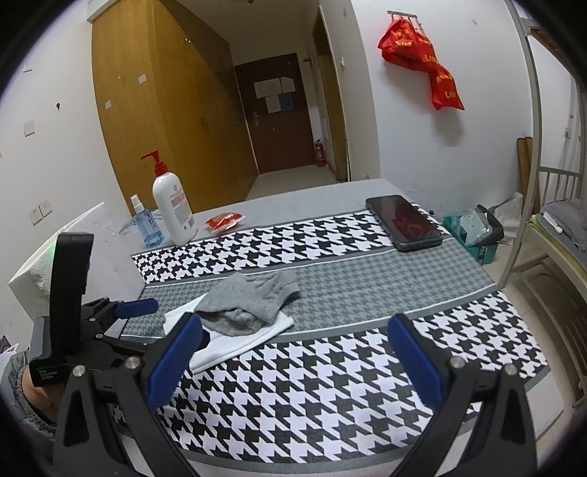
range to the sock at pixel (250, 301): 22.5 centimetres
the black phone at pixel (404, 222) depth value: 31.3 centimetres
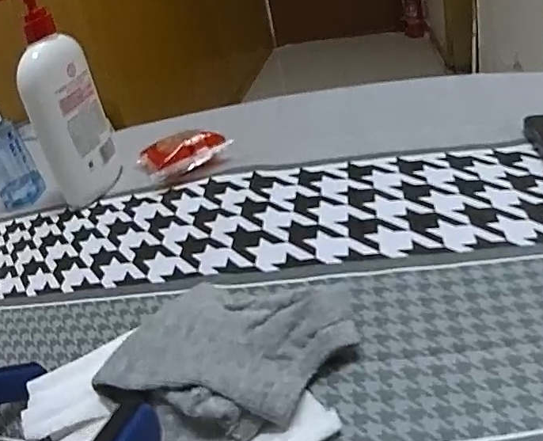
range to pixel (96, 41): 136.7 centimetres
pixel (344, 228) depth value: 28.9 centimetres
